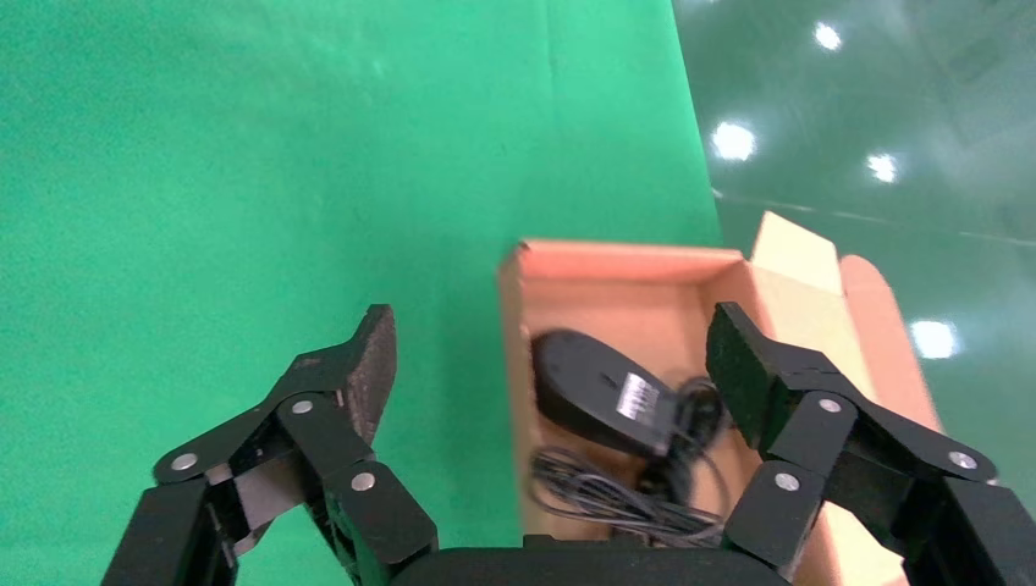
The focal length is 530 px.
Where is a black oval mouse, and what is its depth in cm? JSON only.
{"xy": [594, 387], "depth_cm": 32.3}
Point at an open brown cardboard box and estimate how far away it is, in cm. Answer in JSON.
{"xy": [519, 366], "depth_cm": 32.3}
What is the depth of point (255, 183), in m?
0.330
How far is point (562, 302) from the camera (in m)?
0.368
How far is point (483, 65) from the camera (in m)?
0.432
